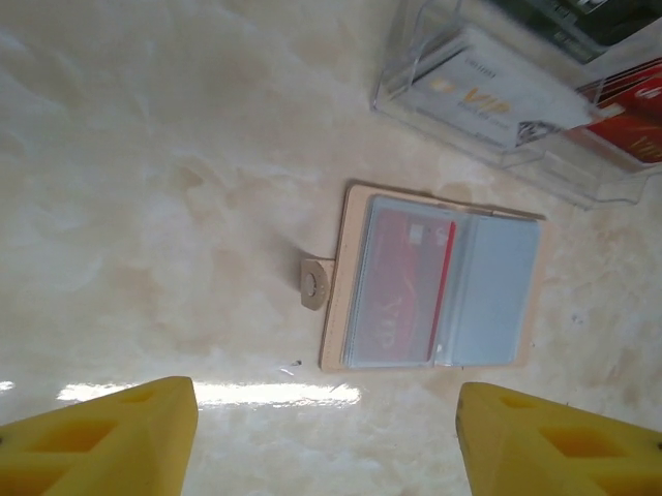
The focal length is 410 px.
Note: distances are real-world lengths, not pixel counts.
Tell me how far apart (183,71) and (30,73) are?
0.186 ft

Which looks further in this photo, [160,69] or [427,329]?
[427,329]

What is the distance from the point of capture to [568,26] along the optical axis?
0.610 feet

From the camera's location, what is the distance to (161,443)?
7.6 centimetres

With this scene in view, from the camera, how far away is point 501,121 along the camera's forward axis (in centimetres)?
21.8

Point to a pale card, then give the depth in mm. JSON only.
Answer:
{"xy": [486, 97], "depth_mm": 200}

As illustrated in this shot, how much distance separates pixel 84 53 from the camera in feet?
0.527

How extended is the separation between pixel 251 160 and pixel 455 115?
4.46 inches

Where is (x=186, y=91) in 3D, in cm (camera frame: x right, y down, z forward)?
(-6.0, -7.0, 17.8)

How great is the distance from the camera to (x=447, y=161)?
0.789 feet

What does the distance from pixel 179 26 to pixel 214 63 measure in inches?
0.78

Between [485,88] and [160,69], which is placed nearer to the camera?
[160,69]

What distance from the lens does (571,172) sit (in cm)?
28.2

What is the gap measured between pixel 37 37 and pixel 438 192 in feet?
0.665

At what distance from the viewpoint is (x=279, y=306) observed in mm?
210

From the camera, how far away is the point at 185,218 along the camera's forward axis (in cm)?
18.5

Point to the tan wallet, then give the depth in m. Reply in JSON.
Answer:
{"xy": [333, 311], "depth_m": 0.222}

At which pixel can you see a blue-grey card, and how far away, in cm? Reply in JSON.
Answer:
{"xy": [494, 296], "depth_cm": 26.0}

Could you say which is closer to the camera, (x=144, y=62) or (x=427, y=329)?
(x=144, y=62)

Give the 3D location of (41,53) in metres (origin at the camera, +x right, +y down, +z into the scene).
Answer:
(-0.109, -0.077, 0.155)
